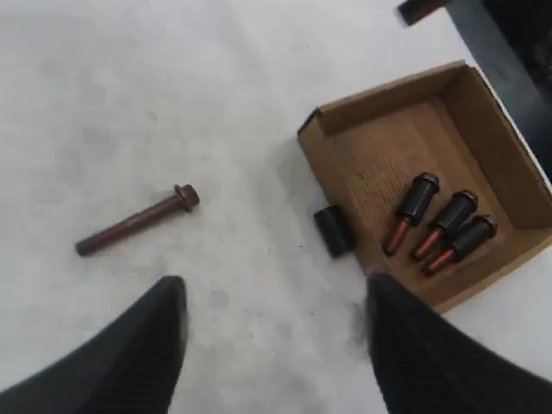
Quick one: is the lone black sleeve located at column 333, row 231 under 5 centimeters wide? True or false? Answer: True
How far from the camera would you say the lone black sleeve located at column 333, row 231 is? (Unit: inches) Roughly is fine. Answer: 11
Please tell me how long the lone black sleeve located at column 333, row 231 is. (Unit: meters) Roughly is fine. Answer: 0.03
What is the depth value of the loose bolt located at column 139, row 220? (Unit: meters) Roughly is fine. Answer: 0.25
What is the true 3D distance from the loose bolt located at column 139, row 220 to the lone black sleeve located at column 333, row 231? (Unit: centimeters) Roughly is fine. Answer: 13
